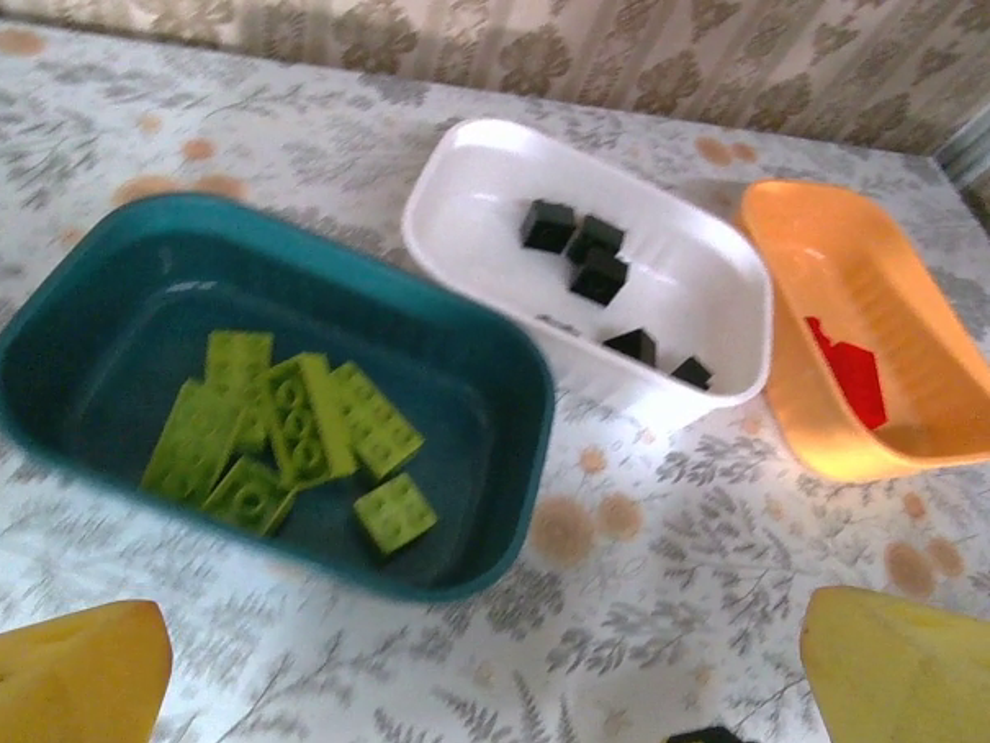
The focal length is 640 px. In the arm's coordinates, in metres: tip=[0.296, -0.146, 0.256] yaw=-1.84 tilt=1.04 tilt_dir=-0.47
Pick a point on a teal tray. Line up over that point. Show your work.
Teal tray: at (90, 364)
Where the gripper would land: (321, 738)
Gap right in the picture ≈ -0.139 m
Gap up in the picture ≈ 0.168 m
Picture right, in the arm's axes = (cos(yaw), sin(yaw)) = (cos(-1.84), sin(-1.84)) = (-0.266, -0.964)
Picture up, in the arm's axes = (-sin(yaw), cos(yaw)) = (0.964, -0.266)
Move = gap right × picture right + gap up × picture up = -0.139 × (-0.266, -0.964) + 0.168 × (0.964, -0.266) = (0.199, 0.089) m
Target = tip + move = (0.296, -0.146) + (0.199, 0.089) = (0.495, -0.057) m
Length of the move = √(0.199² + 0.089²) = 0.218 m
Lined up already (within 0.02 m)? 0.218 ≥ 0.02, so no
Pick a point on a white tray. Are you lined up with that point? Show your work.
White tray: at (697, 290)
Where the gripper would land: (321, 738)
Gap right in the picture ≈ 0.246 m
Gap up in the picture ≈ 0.302 m
Picture right, in the arm's axes = (cos(yaw), sin(yaw)) = (cos(-1.84), sin(-1.84)) = (-0.266, -0.964)
Picture up, in the arm's axes = (-sin(yaw), cos(yaw)) = (0.964, -0.266)
Move = gap right × picture right + gap up × picture up = 0.246 × (-0.266, -0.964) + 0.302 × (0.964, -0.266) = (0.226, -0.317) m
Target = tip + move = (0.296, -0.146) + (0.226, -0.317) = (0.522, -0.463) m
Length of the move = √(0.226² + (-0.317)²) = 0.389 m
Lined up (within 0.02 m)? 0.389 ≥ 0.02, so no
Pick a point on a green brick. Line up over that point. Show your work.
Green brick: at (202, 426)
Where the gripper would land: (321, 738)
Gap right in the picture ≈ -0.075 m
Gap up in the picture ≈ 0.130 m
Picture right, in the arm's axes = (cos(yaw), sin(yaw)) = (cos(-1.84), sin(-1.84)) = (-0.266, -0.964)
Picture up, in the arm's axes = (-sin(yaw), cos(yaw)) = (0.964, -0.266)
Move = gap right × picture right + gap up × picture up = -0.075 × (-0.266, -0.964) + 0.130 × (0.964, -0.266) = (0.145, 0.038) m
Target = tip + move = (0.296, -0.146) + (0.145, 0.038) = (0.441, -0.108) m
Length of the move = √(0.145² + 0.038²) = 0.150 m
Lined up already (within 0.02 m)? 0.150 ≥ 0.02, so no
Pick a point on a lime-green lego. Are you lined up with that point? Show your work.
Lime-green lego: at (385, 437)
Where the gripper would land: (321, 738)
Gap right in the picture ≈ 0.015 m
Gap up in the picture ≈ 0.143 m
Picture right, in the arm's axes = (cos(yaw), sin(yaw)) = (cos(-1.84), sin(-1.84)) = (-0.266, -0.964)
Picture up, in the arm's axes = (-sin(yaw), cos(yaw)) = (0.964, -0.266)
Move = gap right × picture right + gap up × picture up = 0.015 × (-0.266, -0.964) + 0.143 × (0.964, -0.266) = (0.134, -0.052) m
Target = tip + move = (0.296, -0.146) + (0.134, -0.052) = (0.430, -0.198) m
Length of the move = √(0.134² + (-0.052)²) = 0.144 m
Lined up (within 0.02 m)? 0.144 ≥ 0.02, so no
